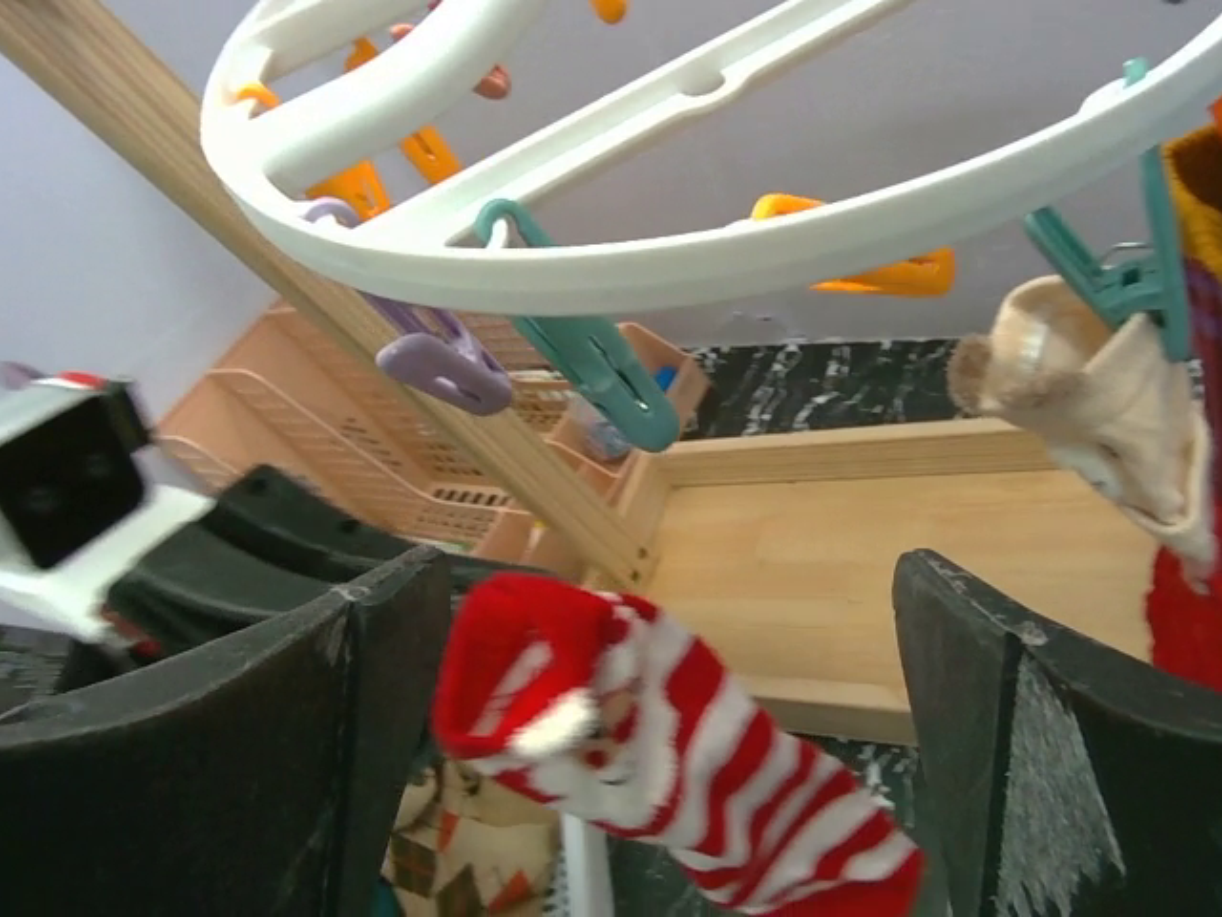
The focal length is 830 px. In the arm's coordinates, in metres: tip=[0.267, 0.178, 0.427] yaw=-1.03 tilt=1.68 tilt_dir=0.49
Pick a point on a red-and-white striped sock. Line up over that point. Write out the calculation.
Red-and-white striped sock: at (594, 707)
Where the gripper would land: below the image
Error right in the image ≈ -0.046 m
Error up in the image ≈ 0.009 m
Image right, in the arm's axes = (cos(yaw), sin(yaw)) = (cos(-1.03), sin(-1.03)) = (0.515, -0.857)
Image up, in the arm's axes = (-sin(yaw), cos(yaw)) = (0.857, 0.515)
Move = error right × image right + error up × image up = -0.046 × (0.515, -0.857) + 0.009 × (0.857, 0.515) = (-0.016, 0.044) m
Target = tip + move = (0.267, 0.178) + (-0.016, 0.044) = (0.251, 0.222) m
Length of the move = √((-0.016)² + 0.044²) = 0.047 m
Lined up to begin with (within 0.02 m)? 0.047 ≥ 0.02, so no
